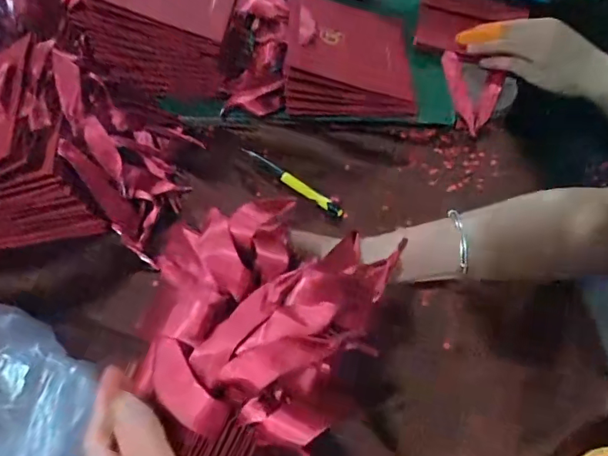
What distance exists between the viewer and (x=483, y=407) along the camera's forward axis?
0.366 m

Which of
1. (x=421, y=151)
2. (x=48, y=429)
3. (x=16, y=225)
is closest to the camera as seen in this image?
(x=48, y=429)

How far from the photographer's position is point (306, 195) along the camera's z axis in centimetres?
46.9

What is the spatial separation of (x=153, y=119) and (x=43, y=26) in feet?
0.684

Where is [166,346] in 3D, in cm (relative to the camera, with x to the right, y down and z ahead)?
(-7.0, 6.1, 24.0)

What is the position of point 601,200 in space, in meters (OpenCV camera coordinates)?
(0.214, -0.020, 0.337)

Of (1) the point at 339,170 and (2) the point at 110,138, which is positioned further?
(1) the point at 339,170

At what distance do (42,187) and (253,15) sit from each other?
30.1cm

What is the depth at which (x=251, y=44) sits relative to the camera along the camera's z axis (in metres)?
0.554

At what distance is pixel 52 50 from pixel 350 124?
0.293 meters

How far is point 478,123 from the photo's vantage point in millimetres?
517

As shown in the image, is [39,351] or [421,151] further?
[421,151]

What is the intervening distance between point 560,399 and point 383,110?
0.316m

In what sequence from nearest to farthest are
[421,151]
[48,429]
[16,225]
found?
[48,429] → [16,225] → [421,151]

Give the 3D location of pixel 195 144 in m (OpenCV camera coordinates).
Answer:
(-0.115, -0.088, 0.496)

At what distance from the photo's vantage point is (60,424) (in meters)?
0.288

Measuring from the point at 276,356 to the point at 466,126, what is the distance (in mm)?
392

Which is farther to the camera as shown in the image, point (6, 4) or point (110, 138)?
point (6, 4)

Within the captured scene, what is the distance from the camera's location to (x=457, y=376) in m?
0.378

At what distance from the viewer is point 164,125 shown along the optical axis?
1.602 ft

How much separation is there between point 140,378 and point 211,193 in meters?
0.273

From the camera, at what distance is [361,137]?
0.509 meters

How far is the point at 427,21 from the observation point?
596 mm
